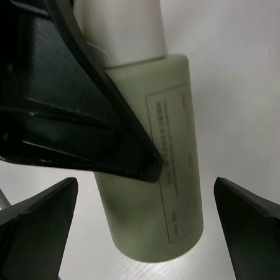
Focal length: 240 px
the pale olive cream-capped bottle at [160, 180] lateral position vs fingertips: right: 0.9 centimetres
